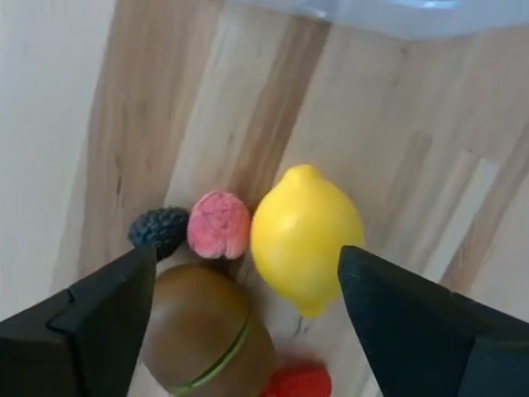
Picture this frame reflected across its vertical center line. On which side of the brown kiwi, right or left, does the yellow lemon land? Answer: left
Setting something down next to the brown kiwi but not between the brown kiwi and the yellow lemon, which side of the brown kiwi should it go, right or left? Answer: left
